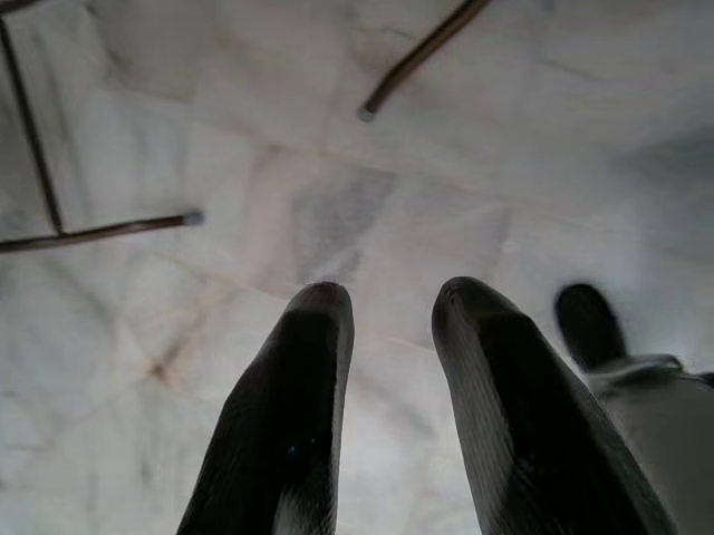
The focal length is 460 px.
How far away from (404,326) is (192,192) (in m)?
0.477

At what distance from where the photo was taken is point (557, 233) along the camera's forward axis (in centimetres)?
63.3

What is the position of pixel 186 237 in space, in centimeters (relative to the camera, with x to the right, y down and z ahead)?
(-33.5, -5.9, 86.6)

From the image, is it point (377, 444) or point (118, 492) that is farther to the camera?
point (118, 492)

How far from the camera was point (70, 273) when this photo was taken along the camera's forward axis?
970mm

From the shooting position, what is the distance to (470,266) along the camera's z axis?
26.63 inches

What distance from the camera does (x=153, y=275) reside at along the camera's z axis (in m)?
0.895

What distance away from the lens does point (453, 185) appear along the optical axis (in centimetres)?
68.0

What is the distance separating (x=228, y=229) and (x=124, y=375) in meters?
0.395

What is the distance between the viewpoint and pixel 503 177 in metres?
0.655

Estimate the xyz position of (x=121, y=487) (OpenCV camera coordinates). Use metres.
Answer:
(-0.510, 0.464, 0.954)

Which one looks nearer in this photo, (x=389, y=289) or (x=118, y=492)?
(x=389, y=289)

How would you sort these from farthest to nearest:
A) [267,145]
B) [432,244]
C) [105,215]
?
[105,215] → [267,145] → [432,244]

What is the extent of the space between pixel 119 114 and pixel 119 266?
12.12 inches

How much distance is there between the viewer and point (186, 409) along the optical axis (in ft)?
2.902

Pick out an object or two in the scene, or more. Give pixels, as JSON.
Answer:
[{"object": "pale marble floor", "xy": [447, 145]}]

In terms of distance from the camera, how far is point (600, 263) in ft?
2.021

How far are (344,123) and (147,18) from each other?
0.469m
